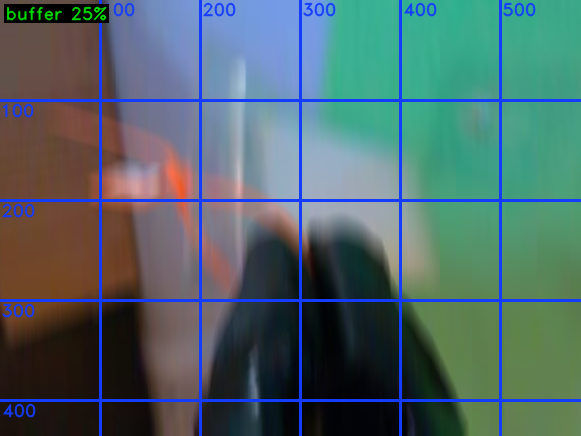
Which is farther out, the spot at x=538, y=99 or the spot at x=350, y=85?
the spot at x=350, y=85
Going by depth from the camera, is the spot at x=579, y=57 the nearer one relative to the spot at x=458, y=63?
yes
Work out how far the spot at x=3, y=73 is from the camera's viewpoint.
roughly 38.6 cm
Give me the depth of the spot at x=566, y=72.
roughly 15.1 cm
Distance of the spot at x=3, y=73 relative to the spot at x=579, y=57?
roughly 45.8 cm
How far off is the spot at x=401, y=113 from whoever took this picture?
roughly 20.4 cm
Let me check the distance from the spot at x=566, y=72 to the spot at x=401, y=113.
roughly 7.0 cm
